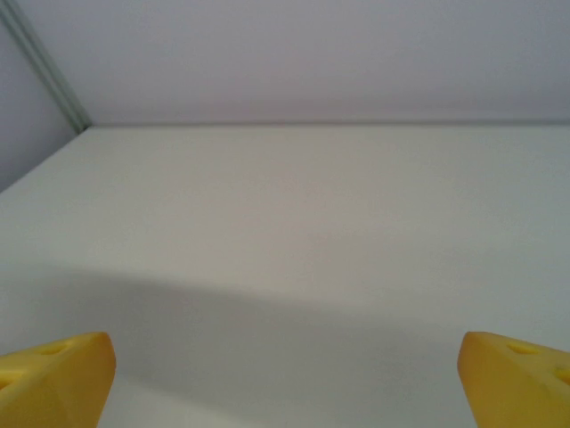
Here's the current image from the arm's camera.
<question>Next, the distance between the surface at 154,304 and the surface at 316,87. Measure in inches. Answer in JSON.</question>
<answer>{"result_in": 17.1}</answer>
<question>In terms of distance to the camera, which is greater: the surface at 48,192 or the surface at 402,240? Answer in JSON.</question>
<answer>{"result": "surface at 48,192"}</answer>
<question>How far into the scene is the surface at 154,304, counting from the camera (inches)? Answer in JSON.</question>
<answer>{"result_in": 14.6}</answer>
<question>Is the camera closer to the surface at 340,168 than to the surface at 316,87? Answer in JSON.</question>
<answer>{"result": true}</answer>
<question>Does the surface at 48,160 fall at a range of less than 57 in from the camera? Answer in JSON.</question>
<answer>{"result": true}</answer>
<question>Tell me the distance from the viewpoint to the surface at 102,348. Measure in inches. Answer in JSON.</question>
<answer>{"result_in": 3.5}</answer>
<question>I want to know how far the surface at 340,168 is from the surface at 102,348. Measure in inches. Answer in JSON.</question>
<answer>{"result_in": 16.4}</answer>
